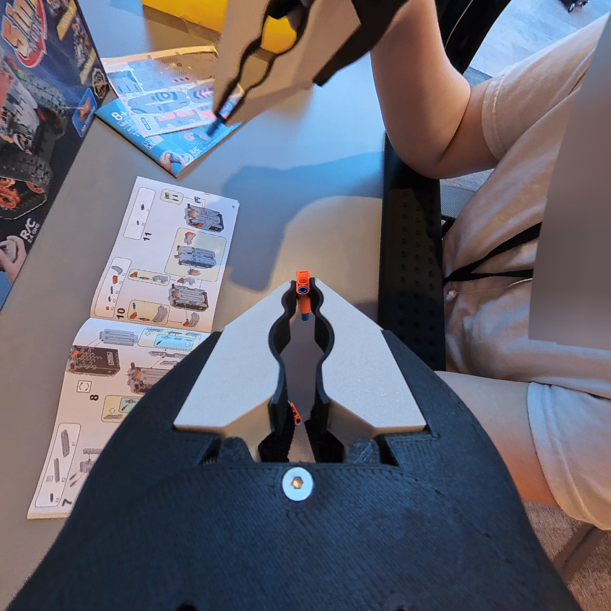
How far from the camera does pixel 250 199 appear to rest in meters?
0.358

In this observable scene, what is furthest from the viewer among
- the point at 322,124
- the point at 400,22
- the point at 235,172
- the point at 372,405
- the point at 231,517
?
the point at 322,124

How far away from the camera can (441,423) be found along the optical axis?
0.065m

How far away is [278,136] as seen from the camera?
396 millimetres

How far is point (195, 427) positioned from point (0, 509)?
32.5 cm

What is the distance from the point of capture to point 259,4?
0.466 feet

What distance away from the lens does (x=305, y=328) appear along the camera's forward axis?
33.6 cm

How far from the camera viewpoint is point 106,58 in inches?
13.62

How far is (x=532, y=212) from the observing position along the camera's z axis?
0.282 m

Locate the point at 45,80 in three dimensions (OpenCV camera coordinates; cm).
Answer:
(-25.0, -21.6, 24.6)

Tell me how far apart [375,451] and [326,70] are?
21.3 centimetres

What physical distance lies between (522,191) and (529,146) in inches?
1.89

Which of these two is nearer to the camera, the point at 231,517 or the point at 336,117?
the point at 231,517

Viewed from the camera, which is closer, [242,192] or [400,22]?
[400,22]

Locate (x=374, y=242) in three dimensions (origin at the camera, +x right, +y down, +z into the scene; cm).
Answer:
(10.6, -9.7, 39.6)

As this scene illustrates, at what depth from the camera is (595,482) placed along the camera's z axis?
0.200 m

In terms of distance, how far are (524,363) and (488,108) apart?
0.309 meters
